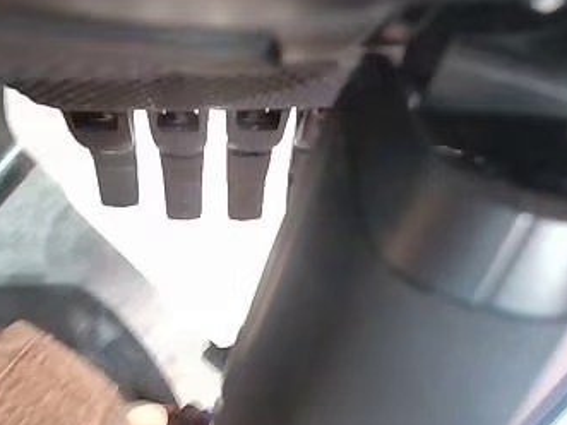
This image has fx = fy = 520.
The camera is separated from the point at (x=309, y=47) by 6 cm.
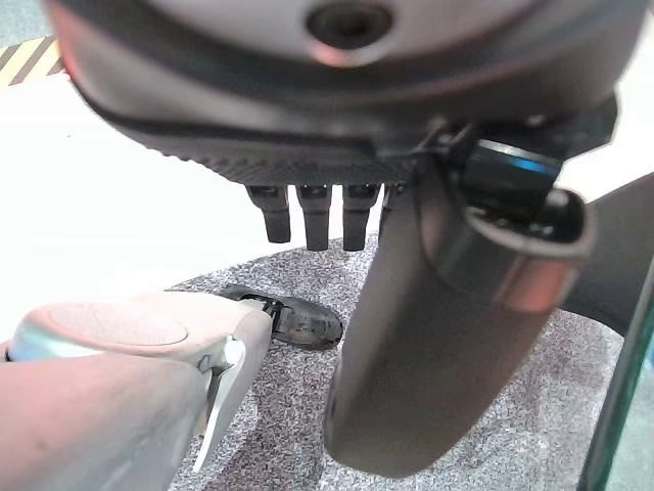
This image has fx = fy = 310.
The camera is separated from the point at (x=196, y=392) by 15 cm.
